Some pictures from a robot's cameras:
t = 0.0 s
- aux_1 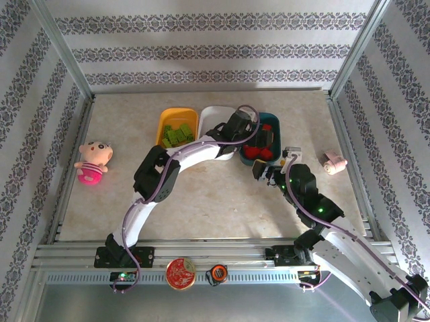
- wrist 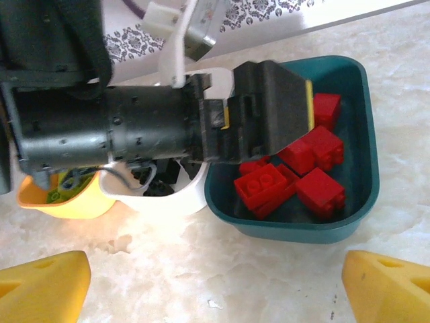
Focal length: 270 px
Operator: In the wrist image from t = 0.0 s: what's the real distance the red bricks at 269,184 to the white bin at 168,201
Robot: approx. 115 mm
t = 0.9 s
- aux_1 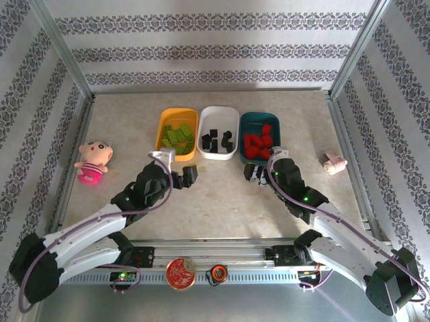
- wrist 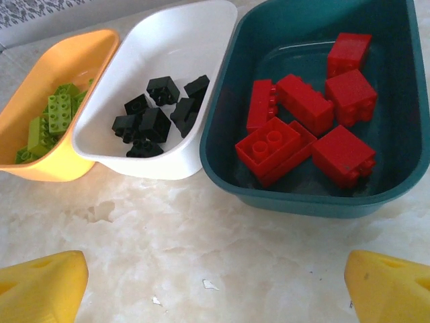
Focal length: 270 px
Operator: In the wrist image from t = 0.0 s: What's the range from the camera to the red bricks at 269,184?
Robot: approx. 283 mm
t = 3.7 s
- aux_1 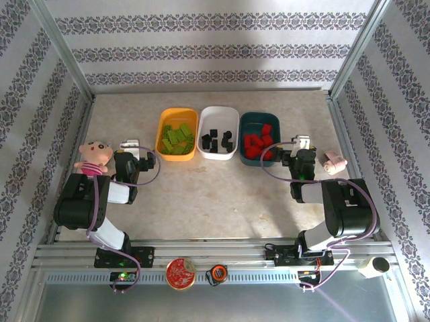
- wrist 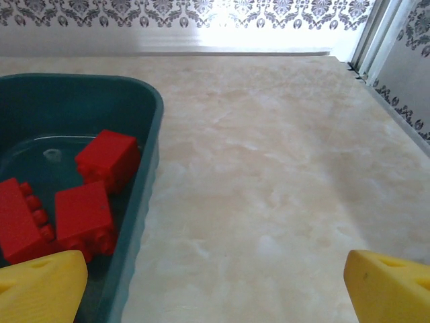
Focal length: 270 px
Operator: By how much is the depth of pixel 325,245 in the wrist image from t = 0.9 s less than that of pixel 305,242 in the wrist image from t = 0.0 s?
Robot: 50 mm
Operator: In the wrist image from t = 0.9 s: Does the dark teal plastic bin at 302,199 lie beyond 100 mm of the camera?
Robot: yep
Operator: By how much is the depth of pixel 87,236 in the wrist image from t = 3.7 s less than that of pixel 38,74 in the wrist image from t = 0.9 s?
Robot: 260 mm
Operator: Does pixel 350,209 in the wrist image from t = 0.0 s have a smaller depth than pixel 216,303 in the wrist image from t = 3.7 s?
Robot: nope
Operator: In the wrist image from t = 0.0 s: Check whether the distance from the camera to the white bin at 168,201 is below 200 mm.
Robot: nope
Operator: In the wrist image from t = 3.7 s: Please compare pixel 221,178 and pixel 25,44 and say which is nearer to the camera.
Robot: pixel 221,178
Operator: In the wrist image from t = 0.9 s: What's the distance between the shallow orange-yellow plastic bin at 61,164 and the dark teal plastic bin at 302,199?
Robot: approx. 278 mm
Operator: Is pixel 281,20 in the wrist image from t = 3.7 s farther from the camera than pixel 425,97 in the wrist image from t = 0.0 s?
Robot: yep
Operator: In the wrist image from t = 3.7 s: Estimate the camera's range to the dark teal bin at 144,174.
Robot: approx. 149 mm
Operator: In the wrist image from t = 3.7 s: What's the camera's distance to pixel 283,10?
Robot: approx. 402 mm
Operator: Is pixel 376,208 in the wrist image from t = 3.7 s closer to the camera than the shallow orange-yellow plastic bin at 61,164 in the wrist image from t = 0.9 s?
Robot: yep
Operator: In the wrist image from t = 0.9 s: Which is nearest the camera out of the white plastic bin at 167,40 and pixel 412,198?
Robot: pixel 412,198
